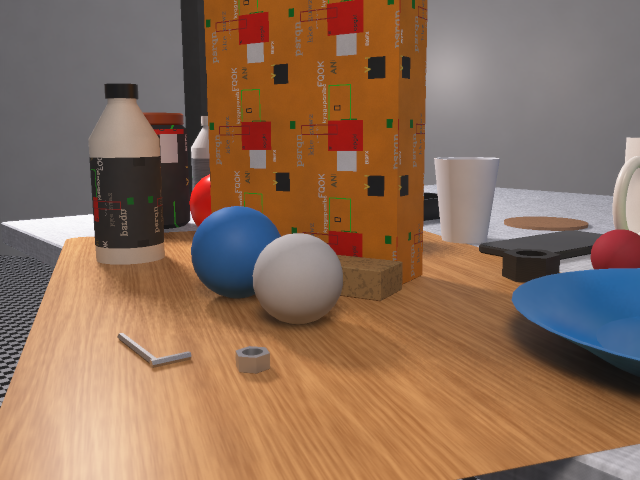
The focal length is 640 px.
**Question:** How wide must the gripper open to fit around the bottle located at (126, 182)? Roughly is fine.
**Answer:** 0.06 metres

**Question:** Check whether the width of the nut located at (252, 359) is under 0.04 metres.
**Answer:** yes

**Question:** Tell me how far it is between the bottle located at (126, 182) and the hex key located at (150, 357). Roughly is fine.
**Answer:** 0.28 metres

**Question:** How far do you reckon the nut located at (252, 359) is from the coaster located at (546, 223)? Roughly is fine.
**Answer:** 0.58 metres

